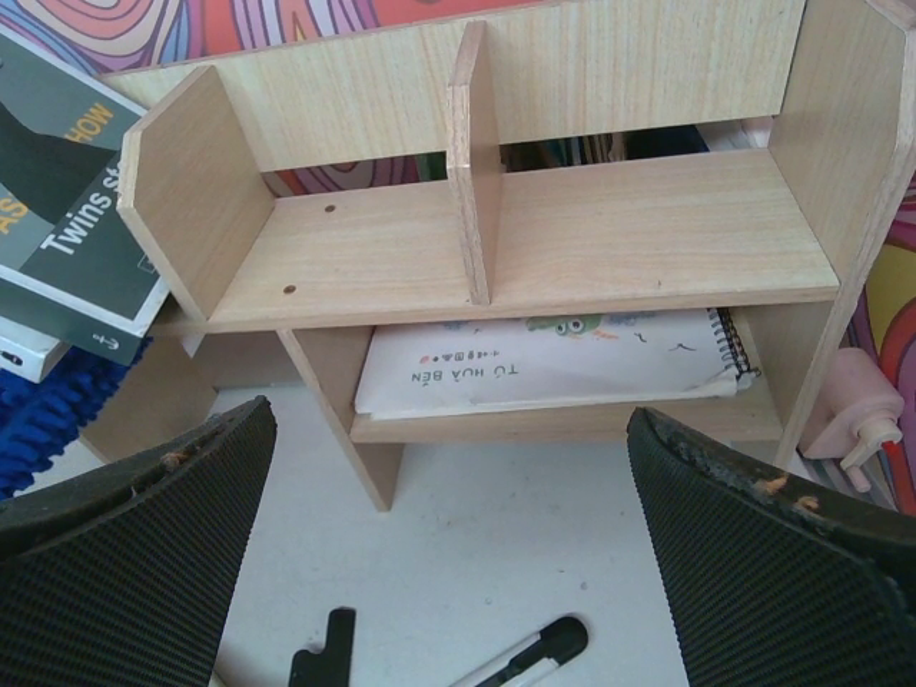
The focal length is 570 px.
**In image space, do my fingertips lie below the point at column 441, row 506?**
no

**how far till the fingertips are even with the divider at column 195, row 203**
about 21.5 centimetres

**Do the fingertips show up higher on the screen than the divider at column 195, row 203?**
no

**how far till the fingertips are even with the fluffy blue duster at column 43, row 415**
about 11.2 centimetres

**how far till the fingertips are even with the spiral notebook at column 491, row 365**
about 19.1 centimetres

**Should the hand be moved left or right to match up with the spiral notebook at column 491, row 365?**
right

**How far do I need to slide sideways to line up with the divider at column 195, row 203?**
left by 16.6 centimetres

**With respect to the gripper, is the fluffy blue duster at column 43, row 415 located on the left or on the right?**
left

